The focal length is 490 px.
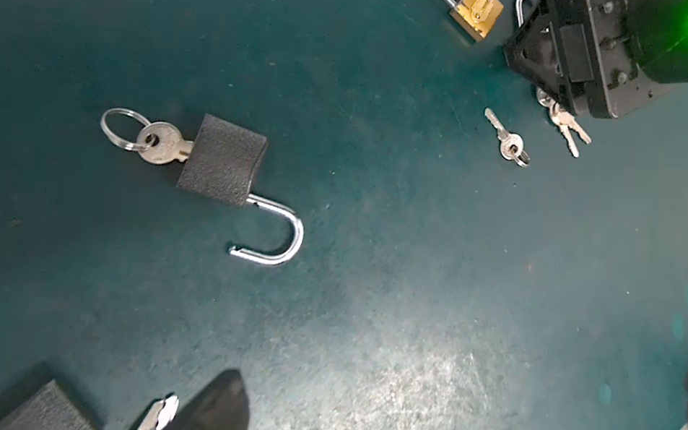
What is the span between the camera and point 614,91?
20.1 cm

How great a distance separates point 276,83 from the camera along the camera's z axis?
0.821 ft

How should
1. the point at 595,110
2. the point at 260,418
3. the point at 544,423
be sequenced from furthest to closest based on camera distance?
the point at 544,423
the point at 260,418
the point at 595,110

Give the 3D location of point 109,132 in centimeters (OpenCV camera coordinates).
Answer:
(-9.1, -3.4, 22.5)

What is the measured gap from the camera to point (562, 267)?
0.30 metres

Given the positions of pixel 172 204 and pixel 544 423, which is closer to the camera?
pixel 172 204

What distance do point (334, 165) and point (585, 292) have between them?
183 mm

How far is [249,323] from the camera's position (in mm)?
244

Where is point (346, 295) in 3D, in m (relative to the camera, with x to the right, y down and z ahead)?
(0.004, 0.035, 0.257)

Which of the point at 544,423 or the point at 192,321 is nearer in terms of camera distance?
the point at 192,321

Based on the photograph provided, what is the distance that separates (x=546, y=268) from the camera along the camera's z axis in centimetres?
29.6

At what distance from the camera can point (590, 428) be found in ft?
0.99

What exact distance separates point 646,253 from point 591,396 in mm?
103

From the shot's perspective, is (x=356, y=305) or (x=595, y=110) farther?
(x=356, y=305)

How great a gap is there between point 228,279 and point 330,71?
0.10 meters

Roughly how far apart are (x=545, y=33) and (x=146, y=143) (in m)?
0.20

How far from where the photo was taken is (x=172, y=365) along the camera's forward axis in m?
0.23

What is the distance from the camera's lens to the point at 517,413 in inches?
11.21

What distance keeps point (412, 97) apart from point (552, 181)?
111mm

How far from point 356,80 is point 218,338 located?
0.427 ft

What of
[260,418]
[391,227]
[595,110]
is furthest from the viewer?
[391,227]

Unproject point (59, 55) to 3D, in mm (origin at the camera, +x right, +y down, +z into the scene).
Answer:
(-112, -63, 225)

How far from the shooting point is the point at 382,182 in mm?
265
